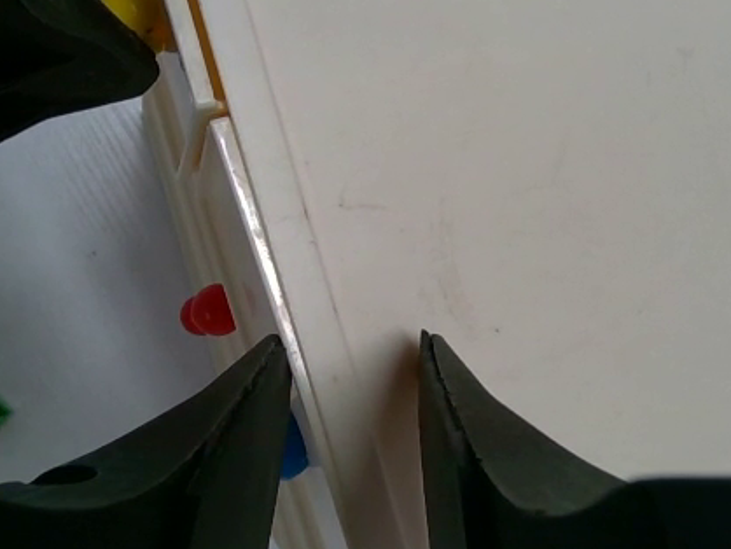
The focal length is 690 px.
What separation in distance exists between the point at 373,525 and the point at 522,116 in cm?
9.4

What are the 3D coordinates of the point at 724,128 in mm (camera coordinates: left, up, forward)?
(-91, 37, 169)

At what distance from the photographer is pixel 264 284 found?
13.6cm

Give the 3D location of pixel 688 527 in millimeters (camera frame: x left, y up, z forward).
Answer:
(-15, -12, 32)

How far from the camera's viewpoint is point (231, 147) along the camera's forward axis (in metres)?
0.136

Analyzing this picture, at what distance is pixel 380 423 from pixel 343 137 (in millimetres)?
59

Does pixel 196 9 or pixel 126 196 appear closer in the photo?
pixel 196 9

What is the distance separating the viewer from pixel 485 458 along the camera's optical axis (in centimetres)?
8.2

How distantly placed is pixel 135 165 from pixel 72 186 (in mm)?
33

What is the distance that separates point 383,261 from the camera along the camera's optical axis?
0.143 metres

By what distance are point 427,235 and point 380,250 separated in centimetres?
1.1

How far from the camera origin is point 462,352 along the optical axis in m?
0.146

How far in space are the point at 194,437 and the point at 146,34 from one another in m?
0.113

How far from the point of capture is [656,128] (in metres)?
0.164

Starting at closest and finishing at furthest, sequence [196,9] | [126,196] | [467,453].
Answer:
[467,453] < [196,9] < [126,196]

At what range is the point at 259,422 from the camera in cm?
11.2

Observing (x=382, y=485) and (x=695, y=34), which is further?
(x=695, y=34)

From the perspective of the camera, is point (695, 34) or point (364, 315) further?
point (695, 34)

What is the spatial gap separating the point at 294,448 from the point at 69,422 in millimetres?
233

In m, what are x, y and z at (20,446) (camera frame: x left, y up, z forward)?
(0.167, -0.083, 0.333)

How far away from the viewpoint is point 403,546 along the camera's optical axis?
0.455ft

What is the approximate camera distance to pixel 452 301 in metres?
0.146

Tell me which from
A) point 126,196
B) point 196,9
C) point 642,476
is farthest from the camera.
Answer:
point 126,196
